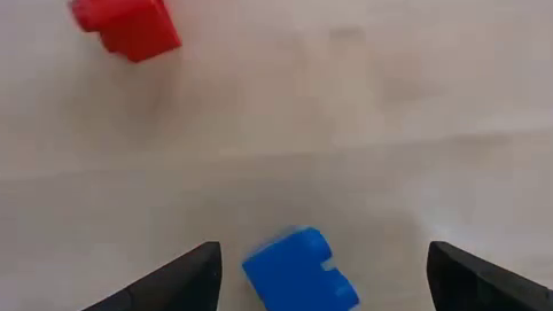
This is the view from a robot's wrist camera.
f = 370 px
Query: Is moving up or moving down in the wrist cam view what aims the gripper at the small blue block?
Result: Down
Query: How far is the small blue block laterally from where the fingertips are, in cm?
Result: 0.6 centimeters left
